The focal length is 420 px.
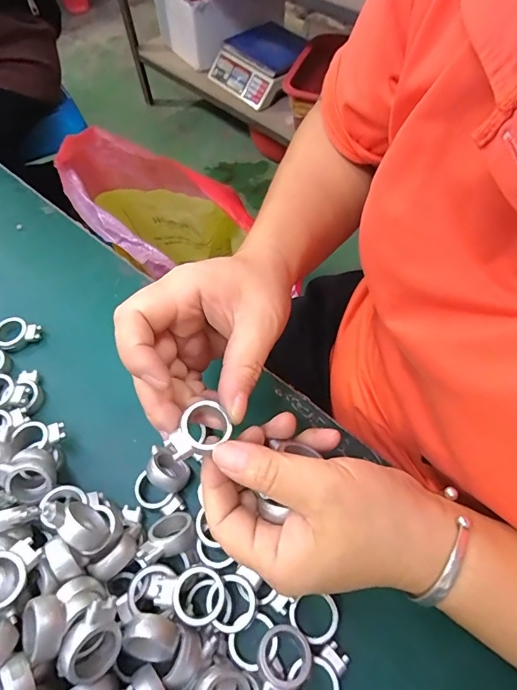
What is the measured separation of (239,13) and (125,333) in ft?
4.95

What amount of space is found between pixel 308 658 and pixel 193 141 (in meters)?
1.77

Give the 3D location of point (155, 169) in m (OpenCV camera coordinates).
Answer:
(-0.147, -0.250, 0.607)

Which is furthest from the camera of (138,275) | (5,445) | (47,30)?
(47,30)

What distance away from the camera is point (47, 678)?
196 millimetres

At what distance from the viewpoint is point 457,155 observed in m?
0.20

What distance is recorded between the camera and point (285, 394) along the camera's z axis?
299 millimetres

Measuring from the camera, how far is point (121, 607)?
212 millimetres

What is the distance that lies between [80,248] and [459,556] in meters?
0.36

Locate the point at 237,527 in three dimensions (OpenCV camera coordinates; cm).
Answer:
(-1.0, 8.6, 20.0)

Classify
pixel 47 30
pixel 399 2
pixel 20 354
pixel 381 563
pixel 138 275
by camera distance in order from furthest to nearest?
pixel 47 30, pixel 138 275, pixel 20 354, pixel 399 2, pixel 381 563

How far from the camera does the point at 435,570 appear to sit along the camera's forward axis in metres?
0.18

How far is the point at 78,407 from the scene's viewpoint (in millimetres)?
304

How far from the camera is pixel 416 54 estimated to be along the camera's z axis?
0.685ft

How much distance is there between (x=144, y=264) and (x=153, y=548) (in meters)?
0.40

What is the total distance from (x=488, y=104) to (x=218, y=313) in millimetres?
152

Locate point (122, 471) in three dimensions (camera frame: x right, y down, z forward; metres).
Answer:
(-0.088, 0.082, 0.275)

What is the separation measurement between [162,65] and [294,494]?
1.72 metres

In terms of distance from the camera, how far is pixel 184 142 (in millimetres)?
1669

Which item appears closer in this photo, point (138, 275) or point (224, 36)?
point (138, 275)

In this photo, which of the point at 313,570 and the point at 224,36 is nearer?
the point at 313,570

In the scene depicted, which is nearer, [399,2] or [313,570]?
[313,570]

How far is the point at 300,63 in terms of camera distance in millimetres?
1151
